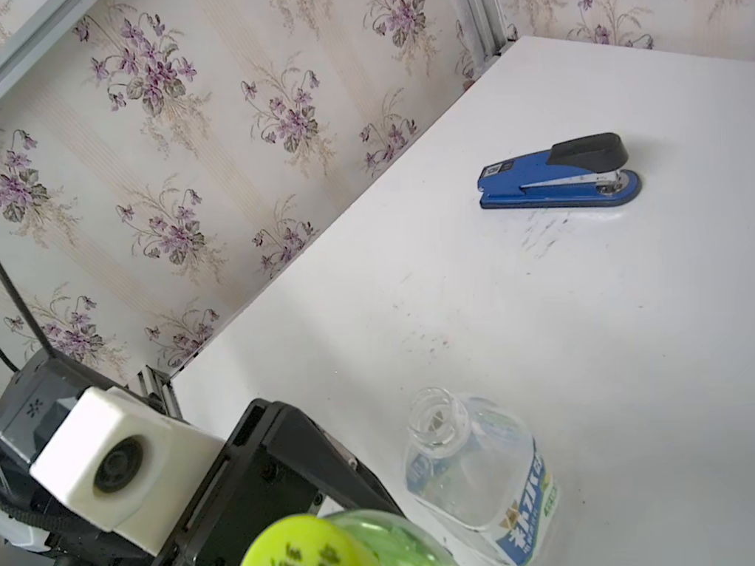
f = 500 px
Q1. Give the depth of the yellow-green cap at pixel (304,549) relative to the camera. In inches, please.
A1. Approximately 3.8 in.

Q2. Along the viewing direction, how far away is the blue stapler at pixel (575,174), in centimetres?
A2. Maybe 48.5 cm.

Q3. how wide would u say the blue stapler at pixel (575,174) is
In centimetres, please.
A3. Roughly 5.7 cm.

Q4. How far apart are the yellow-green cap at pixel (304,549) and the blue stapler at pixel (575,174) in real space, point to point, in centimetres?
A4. Estimated: 49.9 cm.

